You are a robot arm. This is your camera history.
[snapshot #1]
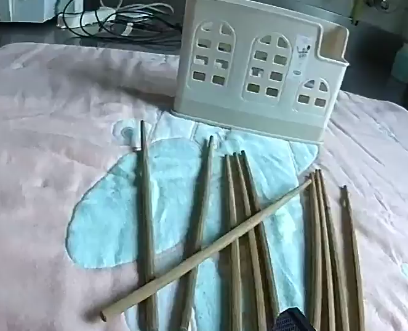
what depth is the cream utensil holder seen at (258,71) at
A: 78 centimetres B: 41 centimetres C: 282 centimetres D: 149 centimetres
B

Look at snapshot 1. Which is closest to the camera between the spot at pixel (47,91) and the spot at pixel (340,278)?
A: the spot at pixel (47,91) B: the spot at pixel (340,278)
B

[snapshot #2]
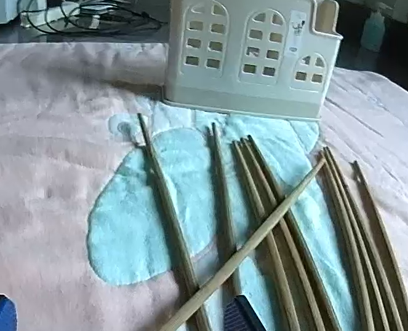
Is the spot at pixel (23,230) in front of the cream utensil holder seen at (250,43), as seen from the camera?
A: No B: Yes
B

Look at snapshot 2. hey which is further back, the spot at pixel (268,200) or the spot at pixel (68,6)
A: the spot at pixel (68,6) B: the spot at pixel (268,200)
A

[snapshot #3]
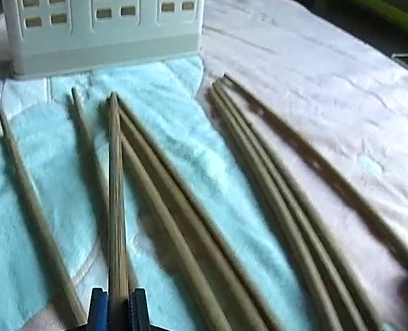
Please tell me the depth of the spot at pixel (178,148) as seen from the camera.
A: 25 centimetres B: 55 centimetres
A

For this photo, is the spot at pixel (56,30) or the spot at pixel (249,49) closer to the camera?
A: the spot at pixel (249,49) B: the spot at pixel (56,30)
B

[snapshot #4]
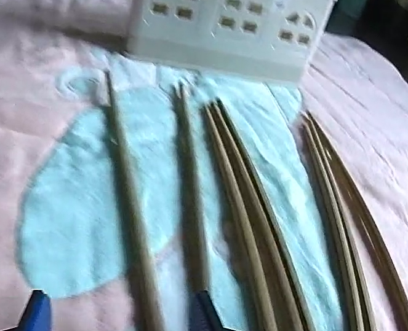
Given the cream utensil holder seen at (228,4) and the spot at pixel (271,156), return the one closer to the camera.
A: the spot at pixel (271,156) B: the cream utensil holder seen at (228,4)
A

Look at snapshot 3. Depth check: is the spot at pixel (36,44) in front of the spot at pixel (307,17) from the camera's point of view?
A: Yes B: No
A

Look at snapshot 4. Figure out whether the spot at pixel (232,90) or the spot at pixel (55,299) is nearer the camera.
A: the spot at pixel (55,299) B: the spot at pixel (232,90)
A

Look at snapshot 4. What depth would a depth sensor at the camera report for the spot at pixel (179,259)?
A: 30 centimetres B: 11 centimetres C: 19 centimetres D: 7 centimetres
C

